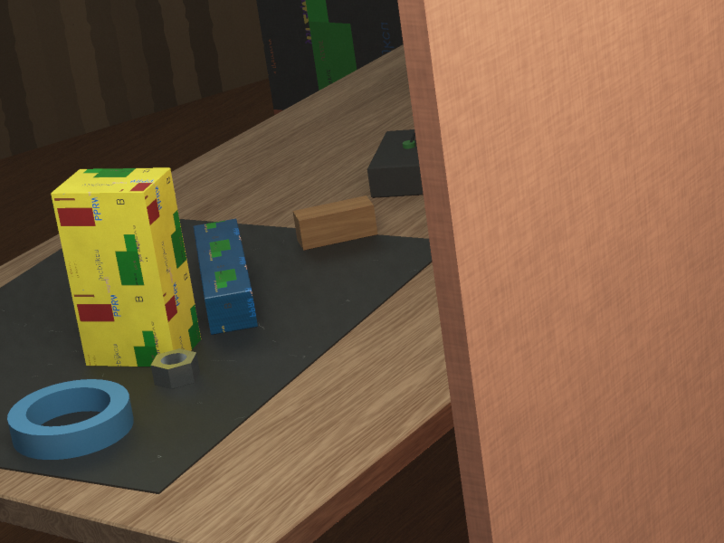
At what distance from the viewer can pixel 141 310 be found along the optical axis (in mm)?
1932

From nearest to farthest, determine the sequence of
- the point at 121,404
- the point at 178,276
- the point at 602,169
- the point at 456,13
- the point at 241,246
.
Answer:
the point at 456,13, the point at 602,169, the point at 121,404, the point at 178,276, the point at 241,246

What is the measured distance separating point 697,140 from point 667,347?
16.4cm

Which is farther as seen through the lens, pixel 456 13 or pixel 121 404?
pixel 121 404

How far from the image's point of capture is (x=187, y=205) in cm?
236.1

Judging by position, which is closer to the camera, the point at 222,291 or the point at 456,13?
the point at 456,13

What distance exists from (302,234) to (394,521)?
1.187m

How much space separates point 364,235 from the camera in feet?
7.182

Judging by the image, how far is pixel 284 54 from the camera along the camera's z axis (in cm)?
372.9

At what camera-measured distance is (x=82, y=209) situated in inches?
75.09

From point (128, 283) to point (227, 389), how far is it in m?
0.140

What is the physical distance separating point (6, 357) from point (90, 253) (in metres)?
0.169

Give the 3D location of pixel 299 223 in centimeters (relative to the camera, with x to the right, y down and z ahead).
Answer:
(-6.6, -5.1, 216.8)

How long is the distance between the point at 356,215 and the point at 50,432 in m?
0.504

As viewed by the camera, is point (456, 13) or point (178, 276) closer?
point (456, 13)

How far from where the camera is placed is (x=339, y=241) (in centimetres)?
218.5

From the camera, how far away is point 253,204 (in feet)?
7.668

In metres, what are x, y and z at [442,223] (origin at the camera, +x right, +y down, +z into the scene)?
(0.053, -0.031, 1.347)

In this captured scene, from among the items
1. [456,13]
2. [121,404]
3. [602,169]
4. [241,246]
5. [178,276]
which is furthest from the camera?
[241,246]

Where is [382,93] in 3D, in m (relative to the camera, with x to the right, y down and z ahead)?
(0.026, -0.228, 2.652)

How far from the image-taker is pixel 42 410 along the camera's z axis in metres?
1.871

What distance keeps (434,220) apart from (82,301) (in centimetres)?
67.7

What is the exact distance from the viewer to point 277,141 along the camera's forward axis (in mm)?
2531
